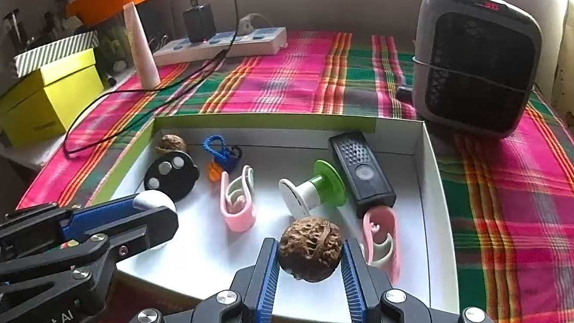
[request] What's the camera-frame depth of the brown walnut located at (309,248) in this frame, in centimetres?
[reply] It's 10.7 cm away.
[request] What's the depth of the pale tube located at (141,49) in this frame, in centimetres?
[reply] It's 30.3 cm away.
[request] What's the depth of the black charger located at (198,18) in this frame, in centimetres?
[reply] It's 37.2 cm away.
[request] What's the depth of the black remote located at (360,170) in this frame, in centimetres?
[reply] It's 17.2 cm away.
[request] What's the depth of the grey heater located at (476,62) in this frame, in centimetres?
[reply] It's 17.2 cm away.
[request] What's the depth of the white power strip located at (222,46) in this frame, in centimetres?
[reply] It's 37.9 cm away.
